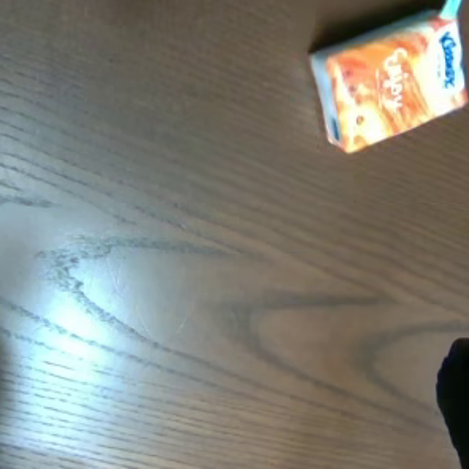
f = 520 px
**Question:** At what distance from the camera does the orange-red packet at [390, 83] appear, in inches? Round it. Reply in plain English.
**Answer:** The range from the camera to the orange-red packet at [390, 83] is 10 inches.

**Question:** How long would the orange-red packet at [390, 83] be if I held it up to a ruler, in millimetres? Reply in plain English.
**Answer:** The longest measurement of the orange-red packet at [390, 83] is around 75 millimetres.

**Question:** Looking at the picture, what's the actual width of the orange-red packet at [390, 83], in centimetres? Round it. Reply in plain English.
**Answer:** The physical width of the orange-red packet at [390, 83] comes out to 5 centimetres.

